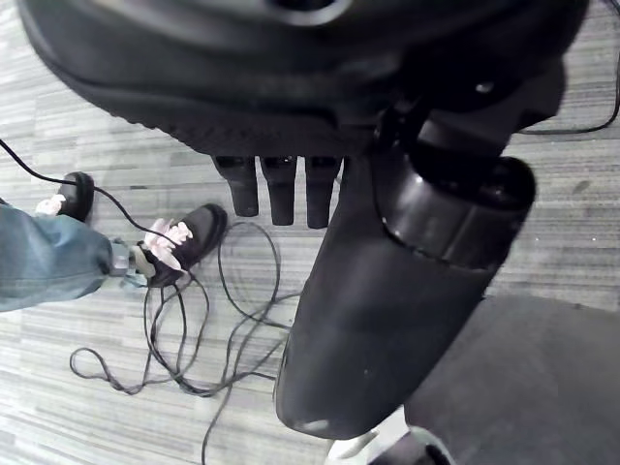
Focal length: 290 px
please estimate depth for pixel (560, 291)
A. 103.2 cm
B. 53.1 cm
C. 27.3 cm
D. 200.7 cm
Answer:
B
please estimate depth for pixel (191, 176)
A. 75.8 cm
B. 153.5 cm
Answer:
A
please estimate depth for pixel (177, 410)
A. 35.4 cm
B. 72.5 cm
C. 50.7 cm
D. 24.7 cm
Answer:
B
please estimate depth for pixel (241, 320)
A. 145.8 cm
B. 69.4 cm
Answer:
B
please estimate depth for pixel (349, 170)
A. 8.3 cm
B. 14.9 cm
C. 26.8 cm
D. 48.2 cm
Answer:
A
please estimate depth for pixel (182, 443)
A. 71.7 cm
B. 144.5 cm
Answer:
A
